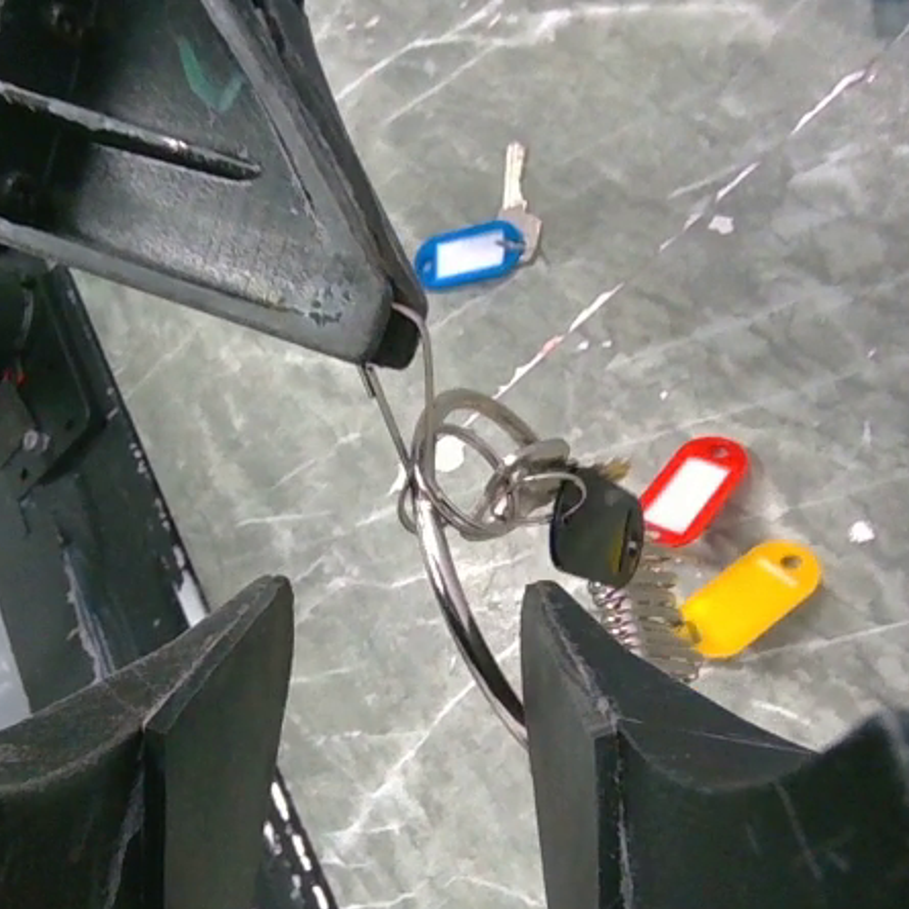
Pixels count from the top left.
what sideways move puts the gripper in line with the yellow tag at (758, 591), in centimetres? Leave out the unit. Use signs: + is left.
-9.5
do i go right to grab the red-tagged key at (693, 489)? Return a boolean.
true
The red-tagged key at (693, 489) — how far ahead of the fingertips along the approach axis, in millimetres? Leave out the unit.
89
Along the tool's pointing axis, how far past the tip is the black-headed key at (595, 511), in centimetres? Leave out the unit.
2.8
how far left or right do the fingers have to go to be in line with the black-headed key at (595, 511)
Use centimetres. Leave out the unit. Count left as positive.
-3.6
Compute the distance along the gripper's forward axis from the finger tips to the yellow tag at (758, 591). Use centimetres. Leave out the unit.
5.7
